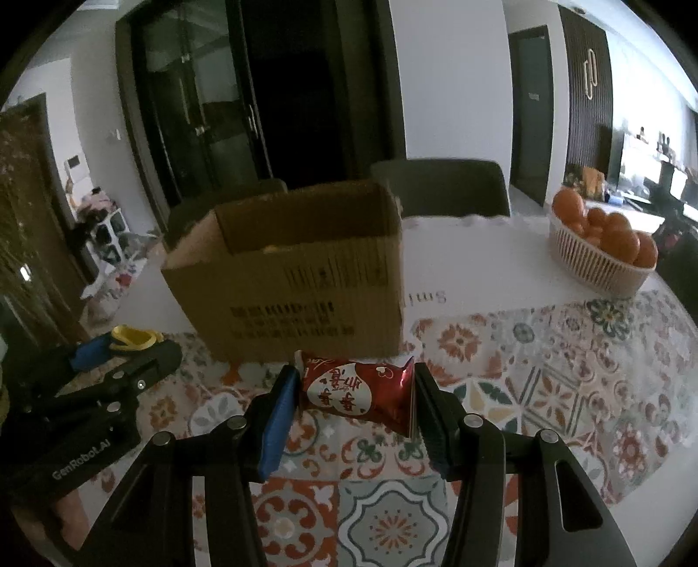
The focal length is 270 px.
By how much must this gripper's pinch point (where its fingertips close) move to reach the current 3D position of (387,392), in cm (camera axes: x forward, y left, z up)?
(-3.1, -1.2, 0.2)

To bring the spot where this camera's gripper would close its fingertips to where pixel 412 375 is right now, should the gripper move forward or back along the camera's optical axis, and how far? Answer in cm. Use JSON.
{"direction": "back", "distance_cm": 2.7}

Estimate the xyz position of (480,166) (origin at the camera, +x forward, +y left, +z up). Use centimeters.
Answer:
(55.7, -32.0, 33.5)

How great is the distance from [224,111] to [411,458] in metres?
1.635

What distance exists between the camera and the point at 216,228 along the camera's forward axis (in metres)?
0.322

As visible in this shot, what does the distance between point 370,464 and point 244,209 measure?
0.328m

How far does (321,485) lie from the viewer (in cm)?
19.3

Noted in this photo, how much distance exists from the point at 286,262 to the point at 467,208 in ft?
1.731

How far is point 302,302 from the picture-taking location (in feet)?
0.777

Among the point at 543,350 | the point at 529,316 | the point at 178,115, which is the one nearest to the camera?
the point at 543,350

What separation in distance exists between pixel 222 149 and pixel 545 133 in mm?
2899

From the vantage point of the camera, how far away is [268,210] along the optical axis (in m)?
0.321

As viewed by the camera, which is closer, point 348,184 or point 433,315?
point 348,184

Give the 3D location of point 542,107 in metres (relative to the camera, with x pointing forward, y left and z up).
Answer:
(1.671, -1.931, 1.960)

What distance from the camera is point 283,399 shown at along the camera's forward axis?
0.087m

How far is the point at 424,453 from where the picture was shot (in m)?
0.206

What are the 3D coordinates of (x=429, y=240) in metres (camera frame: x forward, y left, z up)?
(0.472, -0.140, 0.110)

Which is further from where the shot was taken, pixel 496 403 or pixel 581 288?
pixel 581 288

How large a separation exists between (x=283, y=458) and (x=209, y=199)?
0.606 m

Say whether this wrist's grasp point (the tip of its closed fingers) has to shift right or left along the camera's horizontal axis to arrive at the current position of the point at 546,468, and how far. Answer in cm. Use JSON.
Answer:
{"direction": "right", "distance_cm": 5.0}

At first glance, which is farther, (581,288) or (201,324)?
(581,288)

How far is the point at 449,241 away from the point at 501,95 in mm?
1156

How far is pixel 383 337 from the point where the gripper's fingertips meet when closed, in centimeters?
14.0

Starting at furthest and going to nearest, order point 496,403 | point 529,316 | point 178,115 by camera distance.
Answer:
point 178,115
point 529,316
point 496,403

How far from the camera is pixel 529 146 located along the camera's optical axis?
2.189m

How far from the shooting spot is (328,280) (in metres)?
0.219

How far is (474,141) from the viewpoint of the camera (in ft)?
3.568
